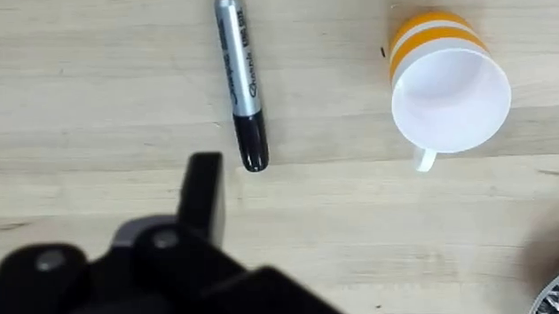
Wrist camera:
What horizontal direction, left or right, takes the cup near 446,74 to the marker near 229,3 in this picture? left
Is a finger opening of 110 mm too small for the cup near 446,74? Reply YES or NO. NO
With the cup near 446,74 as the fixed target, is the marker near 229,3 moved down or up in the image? down
